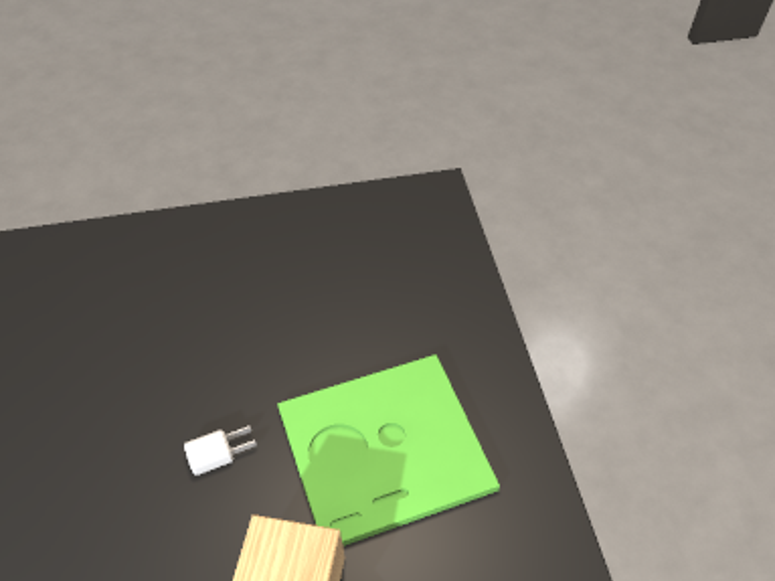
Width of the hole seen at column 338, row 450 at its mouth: 4.4 cm
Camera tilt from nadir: 39 deg
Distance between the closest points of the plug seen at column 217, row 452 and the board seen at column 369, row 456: 2.3 cm
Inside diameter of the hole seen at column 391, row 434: 2.0 cm
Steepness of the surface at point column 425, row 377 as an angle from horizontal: 0 deg
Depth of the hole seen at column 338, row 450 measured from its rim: 0.5 cm
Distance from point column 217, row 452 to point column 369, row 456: 10.8 cm
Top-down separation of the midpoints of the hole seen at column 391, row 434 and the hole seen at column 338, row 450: 4.1 cm
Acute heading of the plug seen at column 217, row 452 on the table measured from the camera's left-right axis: 24 deg
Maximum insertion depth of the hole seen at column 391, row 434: 0.5 cm
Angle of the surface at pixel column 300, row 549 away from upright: 90 deg
